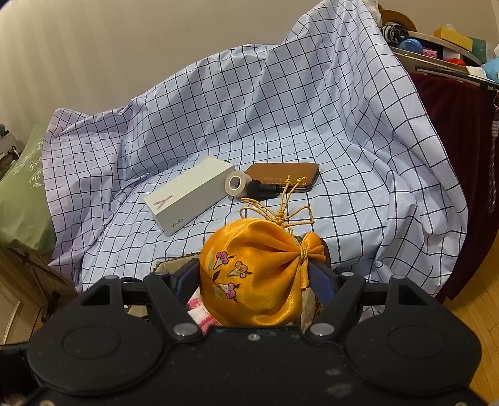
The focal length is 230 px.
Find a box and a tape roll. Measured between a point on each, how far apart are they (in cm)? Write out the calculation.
Box: pixel (193, 192), depth ≈ 39.9 cm
Tape roll: pixel (236, 182), depth ≈ 43.1 cm
Gap across the image ≈ 7.7 cm
Depth gap = 43.1 - 39.9 = 3.2 cm
Total distance = √(gap across the image² + depth gap²) = √(7.7² + 3.2²) = 8.3 cm
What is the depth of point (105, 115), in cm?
55.6
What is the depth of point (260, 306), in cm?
11.2
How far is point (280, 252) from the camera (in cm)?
12.9
